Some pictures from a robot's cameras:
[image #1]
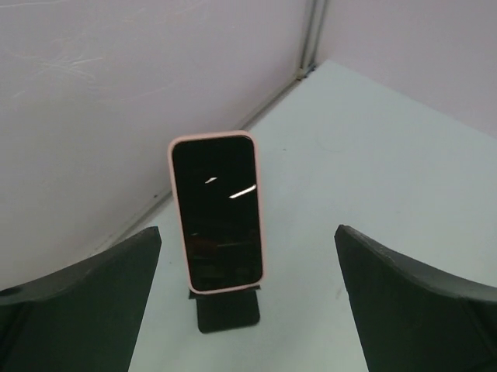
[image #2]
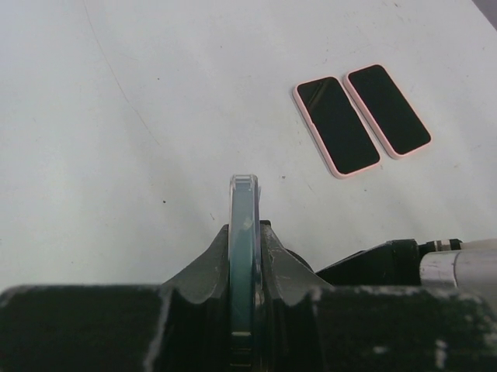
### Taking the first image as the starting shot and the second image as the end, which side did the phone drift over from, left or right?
left

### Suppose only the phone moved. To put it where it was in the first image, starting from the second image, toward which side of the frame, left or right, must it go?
left

